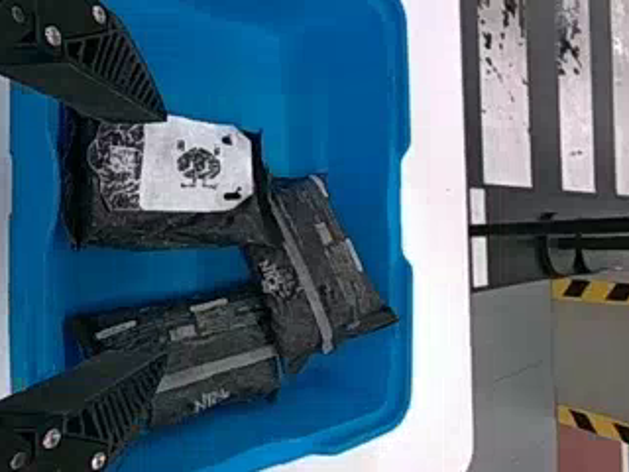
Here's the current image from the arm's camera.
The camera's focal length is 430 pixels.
Find the depth of point x=431, y=152.
1) 0.4 m
2) 0.3 m
3) 0.2 m
1
Is the white label at x=199, y=168 in excess of 0.1 m from the lens?
1) Yes
2) No
1
Does point x=474, y=282 lie farther from the camera than point x=545, y=38?
1) Yes
2) No
2
what is distance of point x=551, y=358 to the camera
1) 2.1 m
2) 1.1 m
3) 0.6 m
4) 3.9 m
1
For the log: distance between point x=476, y=75 and the white label at x=199, y=168?
1) 3.7 m
2) 1.8 m
3) 0.9 m
4) 7.7 m
2
